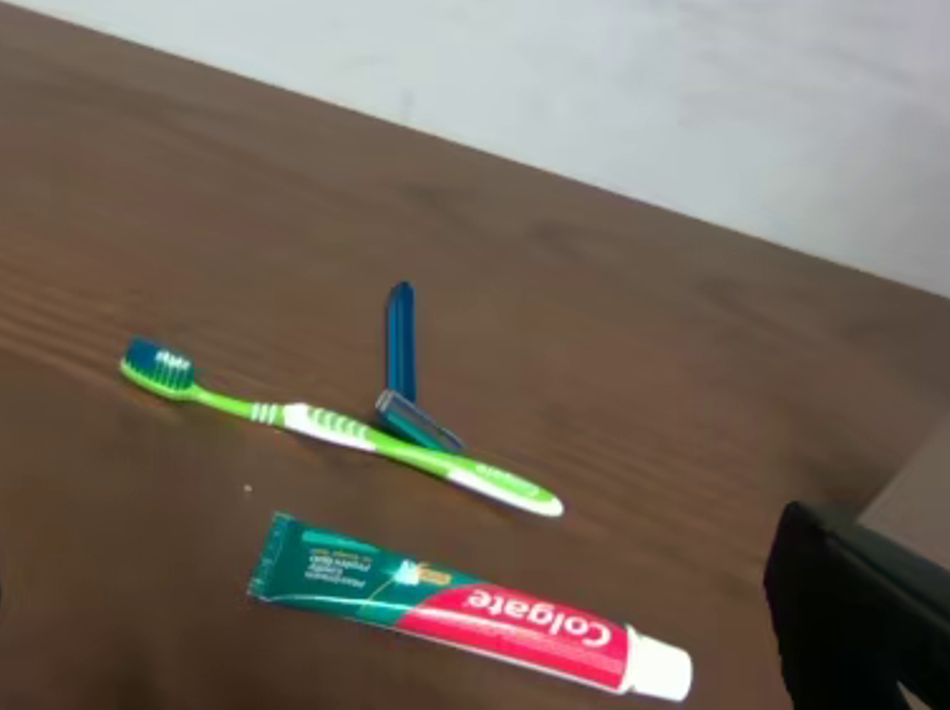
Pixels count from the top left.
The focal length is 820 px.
In the wrist camera view, aligning the jaws with the toothpaste takes a move of 12 mm to the left and 138 mm down.
For the fingers to line up with the toothbrush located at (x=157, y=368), the hand should shift 81 mm to the left.
Moving straight along its axis, the tool tip reaches the level of the toothbrush after 205 mm.
